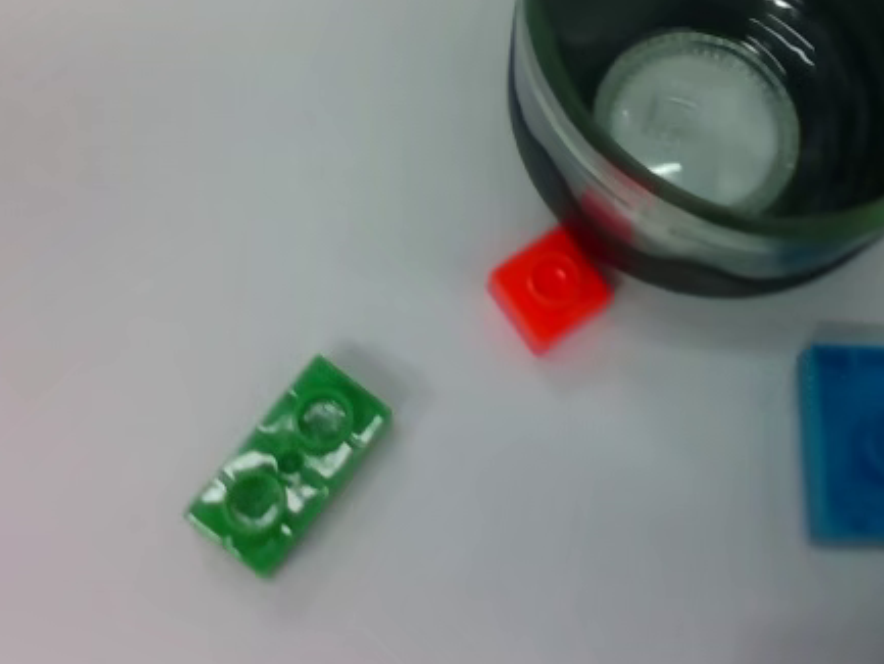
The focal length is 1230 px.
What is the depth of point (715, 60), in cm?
24.2
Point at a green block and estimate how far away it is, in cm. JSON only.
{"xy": [262, 501], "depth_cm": 19.6}
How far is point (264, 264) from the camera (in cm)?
21.6
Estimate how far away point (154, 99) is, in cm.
22.3
